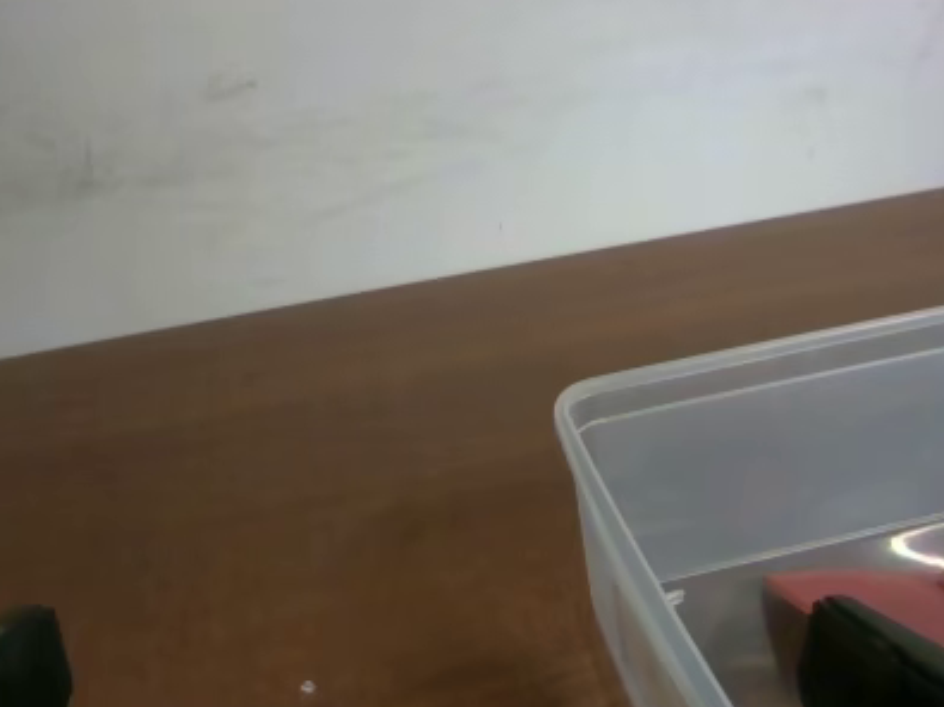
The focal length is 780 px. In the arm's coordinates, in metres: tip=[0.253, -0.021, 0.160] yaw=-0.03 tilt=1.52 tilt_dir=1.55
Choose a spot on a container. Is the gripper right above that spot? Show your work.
Container: pixel (832, 447)
Spot straight below the gripper: below the image
Gap right in the image: about 0.142 m
Gap up in the image: about 0.186 m
Image right, in the arm's axes = (cos(yaw), sin(yaw)) = (cos(-0.03), sin(-0.03)) = (1.000, -0.030)
Image up, in the arm's axes = (-sin(yaw), cos(yaw)) = (0.030, 1.000)
Move = gap right * image right + gap up * image up = 0.142 * (1.000, -0.030) + 0.186 * (0.030, 1.000) = (0.148, 0.182) m
New position = tip + move = (0.253, -0.021) + (0.148, 0.182) = (0.401, 0.161) m
Length of the move = sqrt(0.148^2 + 0.182^2) = 0.235 m
Lined up (within 0.02 m)? 0.235 >= 0.02, so no
